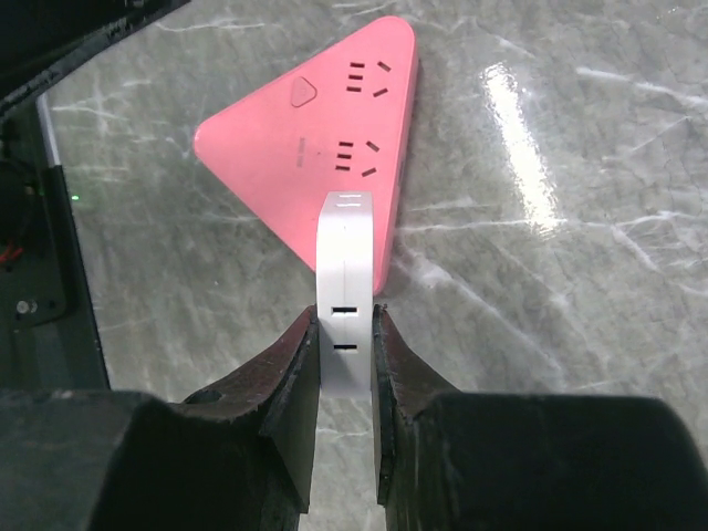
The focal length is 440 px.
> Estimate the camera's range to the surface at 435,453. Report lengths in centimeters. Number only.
3.3
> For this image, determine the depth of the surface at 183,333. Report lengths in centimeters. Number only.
30.7
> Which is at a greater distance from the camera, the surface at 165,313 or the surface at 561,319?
surface at 165,313
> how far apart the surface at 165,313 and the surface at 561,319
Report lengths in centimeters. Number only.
26.0
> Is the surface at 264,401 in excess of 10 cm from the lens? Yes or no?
no
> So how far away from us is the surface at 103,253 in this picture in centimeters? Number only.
33.2
